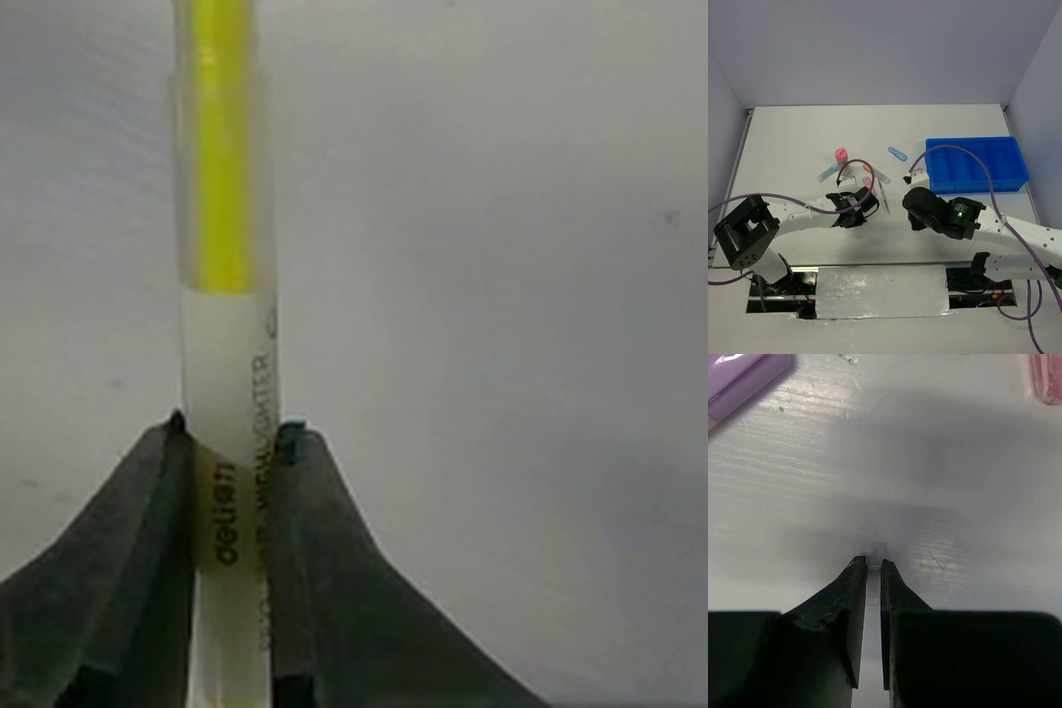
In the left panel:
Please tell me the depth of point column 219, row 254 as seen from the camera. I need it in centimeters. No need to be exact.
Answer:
13cm
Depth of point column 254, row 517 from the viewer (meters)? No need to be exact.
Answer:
0.12m
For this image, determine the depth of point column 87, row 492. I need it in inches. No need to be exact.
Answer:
11in
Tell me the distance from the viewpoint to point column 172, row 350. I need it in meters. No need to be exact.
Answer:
0.28m
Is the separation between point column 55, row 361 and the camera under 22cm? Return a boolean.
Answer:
false
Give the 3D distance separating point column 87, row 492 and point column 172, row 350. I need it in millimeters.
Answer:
36mm
